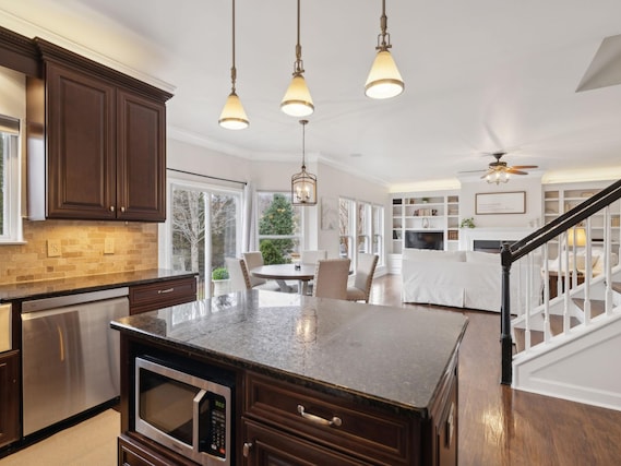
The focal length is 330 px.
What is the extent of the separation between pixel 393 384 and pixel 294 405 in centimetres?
31

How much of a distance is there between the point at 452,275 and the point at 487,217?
12.4ft

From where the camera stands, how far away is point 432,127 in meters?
4.53

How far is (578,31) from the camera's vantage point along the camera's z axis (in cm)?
232

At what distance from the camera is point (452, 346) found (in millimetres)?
1161

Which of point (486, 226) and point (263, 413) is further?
point (486, 226)

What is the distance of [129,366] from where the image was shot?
1.39 meters

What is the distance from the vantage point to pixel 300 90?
1604 mm

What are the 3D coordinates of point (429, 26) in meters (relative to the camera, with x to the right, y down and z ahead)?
(0.82, -1.41, 2.27)

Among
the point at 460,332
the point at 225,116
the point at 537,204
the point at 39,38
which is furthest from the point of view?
the point at 537,204

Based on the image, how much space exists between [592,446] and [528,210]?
22.9 ft

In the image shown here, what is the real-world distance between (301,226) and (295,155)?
1283 millimetres

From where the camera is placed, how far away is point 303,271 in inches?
162

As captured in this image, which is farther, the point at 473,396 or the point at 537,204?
the point at 537,204

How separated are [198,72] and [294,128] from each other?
1.75m

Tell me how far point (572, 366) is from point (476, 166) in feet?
18.2

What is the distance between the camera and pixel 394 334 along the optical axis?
1283 millimetres

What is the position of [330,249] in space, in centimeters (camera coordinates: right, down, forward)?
(39, 32, 648)

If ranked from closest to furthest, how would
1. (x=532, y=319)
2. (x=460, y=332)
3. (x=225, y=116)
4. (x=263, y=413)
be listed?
1. (x=263, y=413)
2. (x=460, y=332)
3. (x=225, y=116)
4. (x=532, y=319)

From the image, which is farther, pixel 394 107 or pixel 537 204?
pixel 537 204

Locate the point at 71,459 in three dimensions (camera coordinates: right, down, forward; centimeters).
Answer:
(-136, 129, 190)

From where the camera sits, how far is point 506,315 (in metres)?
2.70

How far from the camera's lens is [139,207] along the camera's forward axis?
2869 mm
